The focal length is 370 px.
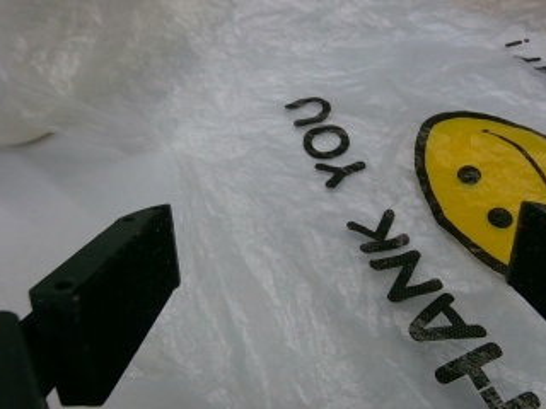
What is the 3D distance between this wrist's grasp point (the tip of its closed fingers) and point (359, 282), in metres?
0.075

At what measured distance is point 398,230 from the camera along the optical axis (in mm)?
188

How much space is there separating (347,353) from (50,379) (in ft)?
0.397

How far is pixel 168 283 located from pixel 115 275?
0.021 meters

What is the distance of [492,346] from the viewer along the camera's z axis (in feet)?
0.491

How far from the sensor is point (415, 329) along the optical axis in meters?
0.159

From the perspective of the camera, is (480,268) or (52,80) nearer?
(480,268)

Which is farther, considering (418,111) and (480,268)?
(418,111)

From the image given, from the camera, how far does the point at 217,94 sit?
273mm

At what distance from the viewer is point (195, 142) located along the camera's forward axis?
0.249m

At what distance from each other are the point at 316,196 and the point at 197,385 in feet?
0.361

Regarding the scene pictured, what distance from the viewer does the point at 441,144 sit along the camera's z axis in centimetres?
21.4

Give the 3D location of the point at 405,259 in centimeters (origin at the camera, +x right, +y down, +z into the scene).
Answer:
(6.6, 2.7, 17.8)

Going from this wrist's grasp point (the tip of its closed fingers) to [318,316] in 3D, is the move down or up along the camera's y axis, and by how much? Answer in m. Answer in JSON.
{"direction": "down", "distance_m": 0.045}

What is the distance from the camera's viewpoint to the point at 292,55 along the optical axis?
0.943 ft

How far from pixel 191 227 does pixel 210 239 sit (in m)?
0.015

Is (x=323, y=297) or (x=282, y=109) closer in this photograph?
(x=323, y=297)

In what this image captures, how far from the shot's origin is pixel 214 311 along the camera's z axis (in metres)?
0.180

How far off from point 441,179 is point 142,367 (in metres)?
0.177

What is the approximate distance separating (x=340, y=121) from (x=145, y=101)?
0.472ft

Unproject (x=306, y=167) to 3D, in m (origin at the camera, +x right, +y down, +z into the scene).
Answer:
(0.020, -0.022, 0.221)

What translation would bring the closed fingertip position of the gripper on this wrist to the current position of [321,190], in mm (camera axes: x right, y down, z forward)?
(9, -15, 99)

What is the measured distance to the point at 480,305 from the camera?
0.525 feet

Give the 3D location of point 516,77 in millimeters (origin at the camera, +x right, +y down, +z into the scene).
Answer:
(162, -85, 232)

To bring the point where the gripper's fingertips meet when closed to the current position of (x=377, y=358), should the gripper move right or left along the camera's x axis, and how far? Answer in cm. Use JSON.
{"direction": "right", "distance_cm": 2.6}
